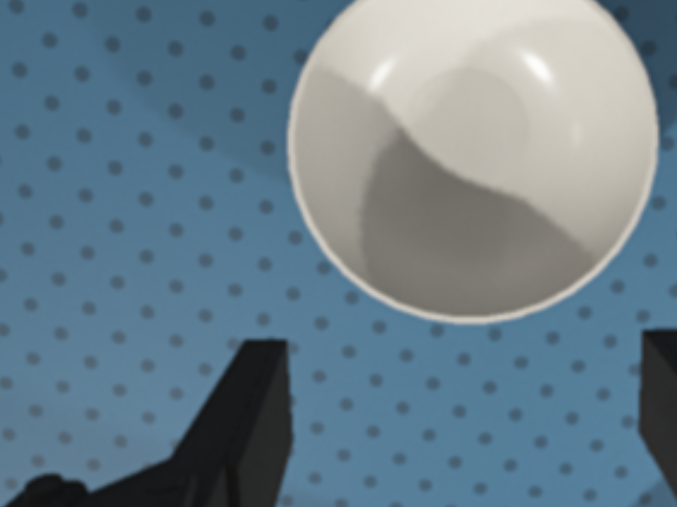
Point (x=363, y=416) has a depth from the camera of 47.9 centimetres.
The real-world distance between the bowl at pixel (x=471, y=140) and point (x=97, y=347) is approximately 26.0 centimetres.
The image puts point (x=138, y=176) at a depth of 44.7 centimetres.
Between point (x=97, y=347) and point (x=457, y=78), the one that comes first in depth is point (x=457, y=78).
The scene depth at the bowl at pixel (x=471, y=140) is 41.6 centimetres.
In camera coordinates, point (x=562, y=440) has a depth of 47.1 centimetres.
